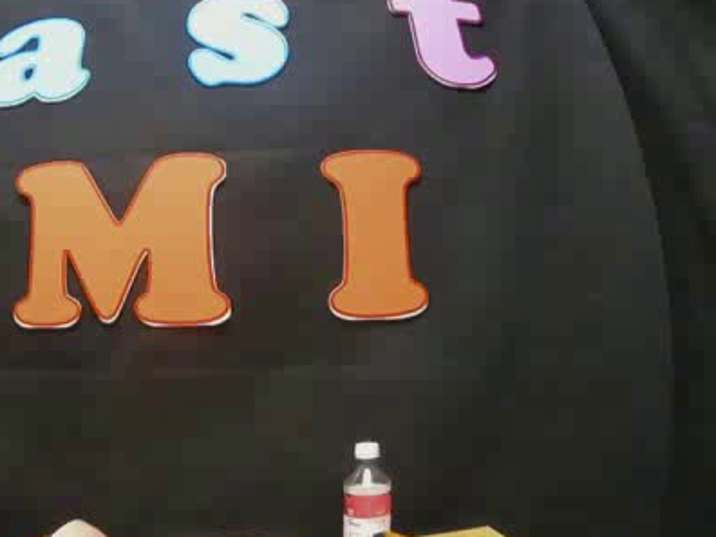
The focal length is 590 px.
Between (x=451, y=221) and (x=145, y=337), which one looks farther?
(x=451, y=221)

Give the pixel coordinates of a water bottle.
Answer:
(367, 507)

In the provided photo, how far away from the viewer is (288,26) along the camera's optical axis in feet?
3.302

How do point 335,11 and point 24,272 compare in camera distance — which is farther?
point 335,11

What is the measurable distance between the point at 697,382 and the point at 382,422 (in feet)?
1.910

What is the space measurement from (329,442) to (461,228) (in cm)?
43.9

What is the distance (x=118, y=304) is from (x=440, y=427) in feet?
1.788

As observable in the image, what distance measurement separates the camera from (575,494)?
2.923 ft

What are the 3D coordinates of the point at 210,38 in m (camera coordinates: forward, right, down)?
(0.975, -0.243, -0.481)

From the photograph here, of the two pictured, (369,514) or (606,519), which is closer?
(369,514)

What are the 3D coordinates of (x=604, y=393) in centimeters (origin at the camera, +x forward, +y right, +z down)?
(93.7, 43.3, 23.0)

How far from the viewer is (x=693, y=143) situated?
98.4cm

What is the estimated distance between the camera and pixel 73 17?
0.946 m

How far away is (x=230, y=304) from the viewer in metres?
0.877

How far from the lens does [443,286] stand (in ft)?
3.078

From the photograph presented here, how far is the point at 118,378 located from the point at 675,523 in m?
1.014

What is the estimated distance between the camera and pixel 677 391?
3.110ft

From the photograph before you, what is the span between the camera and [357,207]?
94.3cm
